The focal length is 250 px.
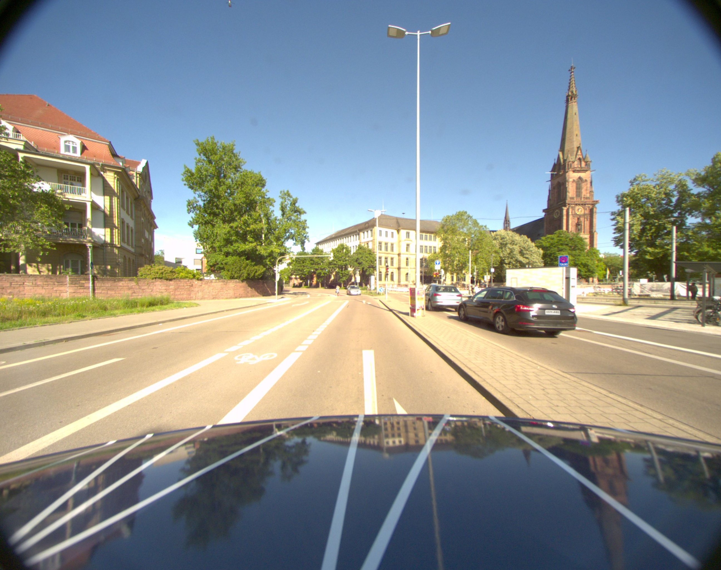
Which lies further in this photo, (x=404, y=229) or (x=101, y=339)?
(x=404, y=229)

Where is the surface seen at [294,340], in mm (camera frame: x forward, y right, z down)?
(7904, -2105, 1654)

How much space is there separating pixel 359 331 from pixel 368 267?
64.5m

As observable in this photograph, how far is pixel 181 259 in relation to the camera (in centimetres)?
7893

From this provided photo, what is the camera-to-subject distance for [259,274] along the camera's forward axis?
31.6m

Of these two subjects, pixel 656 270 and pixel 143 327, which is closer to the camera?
pixel 143 327

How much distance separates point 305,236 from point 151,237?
3830 centimetres

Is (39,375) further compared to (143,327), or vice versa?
(143,327)

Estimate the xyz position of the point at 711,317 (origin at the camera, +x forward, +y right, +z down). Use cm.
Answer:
(975, 1348, 113)

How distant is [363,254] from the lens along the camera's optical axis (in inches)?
2664

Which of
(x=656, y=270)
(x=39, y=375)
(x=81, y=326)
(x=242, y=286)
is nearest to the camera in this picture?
(x=39, y=375)

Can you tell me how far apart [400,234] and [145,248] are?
204 ft

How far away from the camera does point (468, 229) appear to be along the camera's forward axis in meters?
62.2

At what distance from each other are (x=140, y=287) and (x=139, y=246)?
79.1 ft

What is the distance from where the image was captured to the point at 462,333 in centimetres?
855

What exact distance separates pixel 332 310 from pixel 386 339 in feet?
31.9

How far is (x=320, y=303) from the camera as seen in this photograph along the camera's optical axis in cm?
2404

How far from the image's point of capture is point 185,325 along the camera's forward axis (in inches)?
462

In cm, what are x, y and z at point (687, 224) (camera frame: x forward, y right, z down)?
(3837, 4937, -959)

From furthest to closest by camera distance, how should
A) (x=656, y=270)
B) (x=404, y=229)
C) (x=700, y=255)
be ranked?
(x=404, y=229), (x=656, y=270), (x=700, y=255)

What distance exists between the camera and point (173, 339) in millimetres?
8708

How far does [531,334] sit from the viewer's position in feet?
22.5

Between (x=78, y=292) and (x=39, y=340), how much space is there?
1644 centimetres
